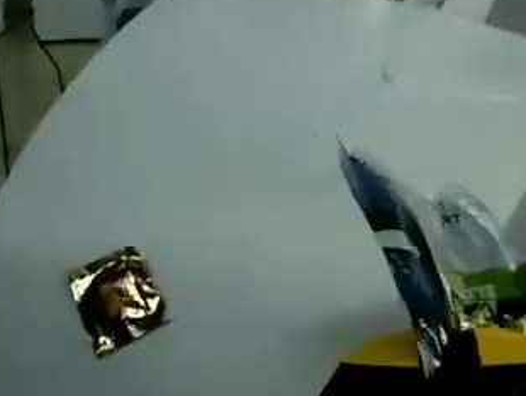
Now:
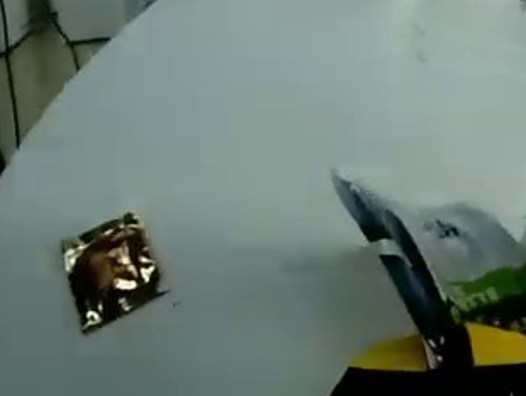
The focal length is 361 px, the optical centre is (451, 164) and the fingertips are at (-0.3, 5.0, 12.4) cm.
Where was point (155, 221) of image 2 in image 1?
[154, 254]
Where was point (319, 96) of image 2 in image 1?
[298, 129]
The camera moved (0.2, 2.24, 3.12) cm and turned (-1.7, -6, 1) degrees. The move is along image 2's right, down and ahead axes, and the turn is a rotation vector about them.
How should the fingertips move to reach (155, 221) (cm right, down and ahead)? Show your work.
Match in image 1: (154, 254)
Lens distortion: too large to triangulate
Estimated depth ≈ 15.6 cm
Right of the camera ≈ -17.3 cm
Down from the camera ≈ 3.3 cm
Offset = (right, down, depth) - fingertips = (-17.3, 3.3, 15.6) - (-0.3, 5.0, 12.4) = (-17.0, -1.7, 3.2) cm
Between the fingers? no
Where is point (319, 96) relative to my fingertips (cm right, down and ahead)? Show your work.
Match in image 1: (298, 129)
Lens distortion: too large to triangulate
Estimated depth ≈ 31.0 cm
Right of the camera ≈ -12.0 cm
Down from the camera ≈ -6.3 cm
Offset = (right, down, depth) - fingertips = (-12.0, -6.3, 31.0) - (-0.3, 5.0, 12.4) = (-11.7, -11.3, 18.6) cm
Between the fingers? no
